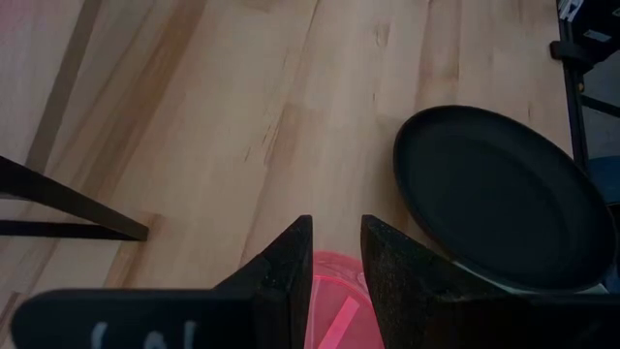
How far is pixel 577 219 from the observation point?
0.937ft

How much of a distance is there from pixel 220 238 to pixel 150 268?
2.20 inches

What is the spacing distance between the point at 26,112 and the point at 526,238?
35.1 centimetres

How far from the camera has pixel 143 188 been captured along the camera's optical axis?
0.260 metres

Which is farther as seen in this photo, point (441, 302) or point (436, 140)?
point (436, 140)

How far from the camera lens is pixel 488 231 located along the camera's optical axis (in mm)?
279

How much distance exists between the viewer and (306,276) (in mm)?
85

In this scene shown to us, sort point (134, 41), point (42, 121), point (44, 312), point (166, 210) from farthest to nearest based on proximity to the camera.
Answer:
1. point (134, 41)
2. point (166, 210)
3. point (42, 121)
4. point (44, 312)

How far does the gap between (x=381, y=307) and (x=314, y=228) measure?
0.634 feet

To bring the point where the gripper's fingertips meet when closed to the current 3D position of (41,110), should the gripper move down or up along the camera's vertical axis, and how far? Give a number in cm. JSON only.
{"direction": "up", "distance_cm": 4.6}

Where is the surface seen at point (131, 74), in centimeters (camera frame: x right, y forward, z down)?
(-17.0, 29.2, -9.7)

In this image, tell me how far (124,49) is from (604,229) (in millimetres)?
469

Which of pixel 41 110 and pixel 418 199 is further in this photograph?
pixel 418 199

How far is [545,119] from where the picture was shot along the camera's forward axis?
14.72 inches

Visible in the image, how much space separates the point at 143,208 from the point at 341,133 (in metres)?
0.190

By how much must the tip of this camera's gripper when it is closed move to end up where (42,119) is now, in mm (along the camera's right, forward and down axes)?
(-116, 12, -42)

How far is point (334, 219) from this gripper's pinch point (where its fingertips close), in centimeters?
17.5

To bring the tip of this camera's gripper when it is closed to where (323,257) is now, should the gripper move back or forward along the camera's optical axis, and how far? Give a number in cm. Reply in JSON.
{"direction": "forward", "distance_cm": 16.0}

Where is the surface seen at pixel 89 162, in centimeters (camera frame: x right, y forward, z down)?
(-18.5, 25.9, -1.3)

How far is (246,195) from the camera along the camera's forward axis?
27.5 centimetres

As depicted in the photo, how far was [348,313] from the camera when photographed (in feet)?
0.841

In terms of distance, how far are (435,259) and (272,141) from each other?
0.787 feet

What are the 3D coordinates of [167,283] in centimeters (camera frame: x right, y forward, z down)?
(-11.2, 24.0, 8.2)

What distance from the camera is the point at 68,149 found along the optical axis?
259 mm

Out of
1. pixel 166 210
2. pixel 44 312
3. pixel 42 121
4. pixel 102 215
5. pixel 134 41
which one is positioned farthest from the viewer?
pixel 134 41

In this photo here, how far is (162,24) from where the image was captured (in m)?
0.316

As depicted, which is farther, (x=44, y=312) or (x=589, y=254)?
(x=589, y=254)
